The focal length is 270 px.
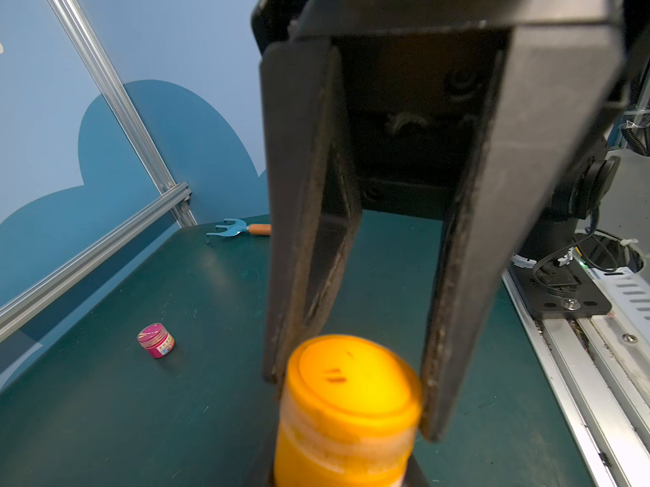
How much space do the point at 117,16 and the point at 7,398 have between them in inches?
24.36

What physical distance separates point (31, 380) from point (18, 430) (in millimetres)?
91

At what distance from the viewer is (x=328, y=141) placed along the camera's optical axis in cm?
7.5

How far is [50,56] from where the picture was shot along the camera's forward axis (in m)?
0.513

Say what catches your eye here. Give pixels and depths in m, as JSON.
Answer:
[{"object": "orange lid", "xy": [352, 379], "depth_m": 0.062}]

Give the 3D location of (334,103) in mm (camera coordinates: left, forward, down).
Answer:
(-2, 74, -34)

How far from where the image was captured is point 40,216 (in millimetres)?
472

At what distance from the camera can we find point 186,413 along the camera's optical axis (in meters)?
0.285

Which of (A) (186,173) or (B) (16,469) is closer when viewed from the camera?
(B) (16,469)

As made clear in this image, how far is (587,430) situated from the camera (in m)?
0.201

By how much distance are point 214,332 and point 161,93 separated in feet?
1.652

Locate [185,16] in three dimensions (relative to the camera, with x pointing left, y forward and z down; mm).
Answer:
(250, 527, -379)

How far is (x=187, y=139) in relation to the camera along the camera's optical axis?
64.3cm

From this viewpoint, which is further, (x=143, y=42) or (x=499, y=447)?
(x=143, y=42)

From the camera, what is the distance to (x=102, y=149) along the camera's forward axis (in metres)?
0.578

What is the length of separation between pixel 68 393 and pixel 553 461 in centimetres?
53.1

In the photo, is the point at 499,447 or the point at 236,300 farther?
the point at 236,300

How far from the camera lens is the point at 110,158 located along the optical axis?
0.591 meters
